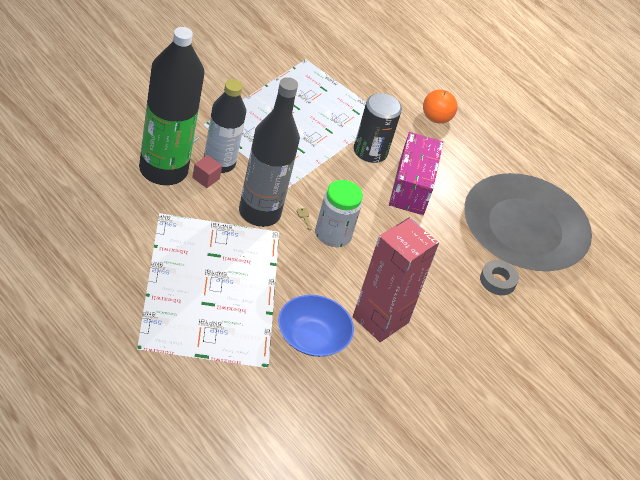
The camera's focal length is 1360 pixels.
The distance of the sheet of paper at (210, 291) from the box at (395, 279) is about 0.32 m.
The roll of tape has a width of 0.06 m.
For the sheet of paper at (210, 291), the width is 0.21 m.
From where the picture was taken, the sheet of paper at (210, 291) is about 2.25 m away.
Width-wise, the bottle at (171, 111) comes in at 0.09 m.
